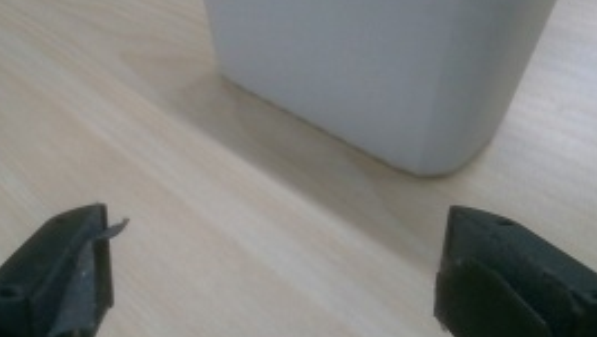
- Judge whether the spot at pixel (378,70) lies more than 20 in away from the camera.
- Nope.
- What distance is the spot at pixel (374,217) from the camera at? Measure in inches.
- 8.2 in.
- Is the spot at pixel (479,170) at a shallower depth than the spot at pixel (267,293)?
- Nope.
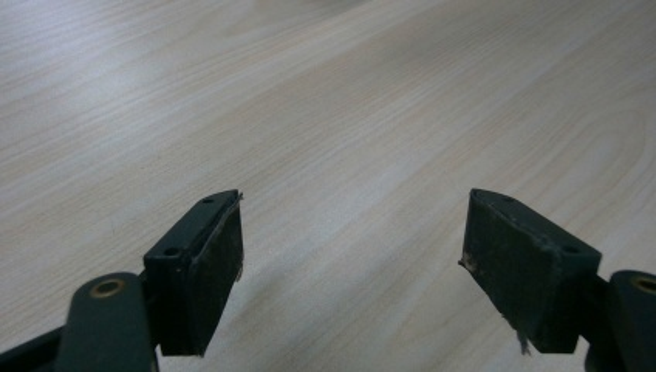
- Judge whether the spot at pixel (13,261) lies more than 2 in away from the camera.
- Yep.
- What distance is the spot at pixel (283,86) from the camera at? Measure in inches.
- 6.8 in.
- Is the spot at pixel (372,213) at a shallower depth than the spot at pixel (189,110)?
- Yep.
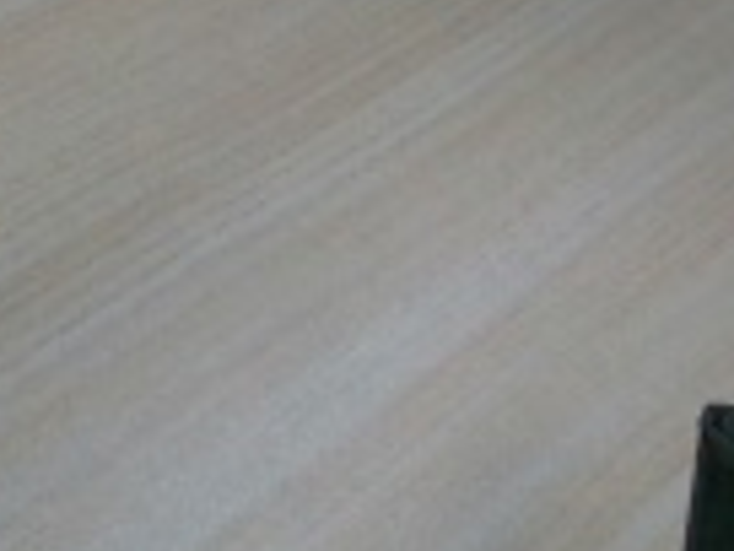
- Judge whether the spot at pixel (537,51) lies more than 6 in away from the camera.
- Yep.
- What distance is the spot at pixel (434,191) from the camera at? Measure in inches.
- 6.4 in.
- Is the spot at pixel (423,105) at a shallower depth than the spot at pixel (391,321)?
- Nope.
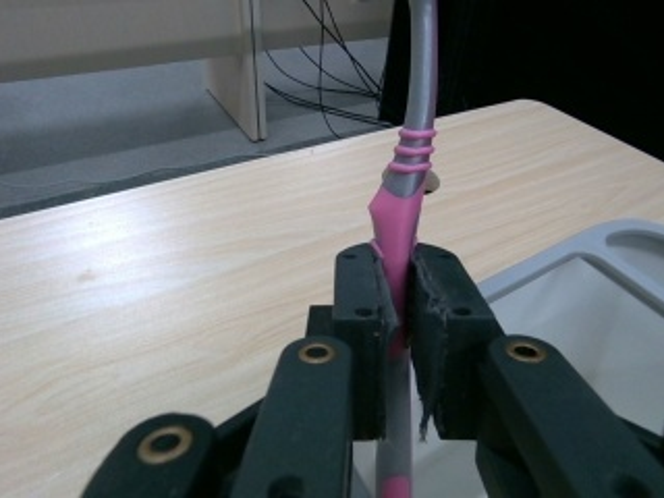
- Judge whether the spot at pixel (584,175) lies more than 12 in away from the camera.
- Yep.
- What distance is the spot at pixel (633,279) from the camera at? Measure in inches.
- 5.4 in.
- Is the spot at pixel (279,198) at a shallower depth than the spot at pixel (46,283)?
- Nope.
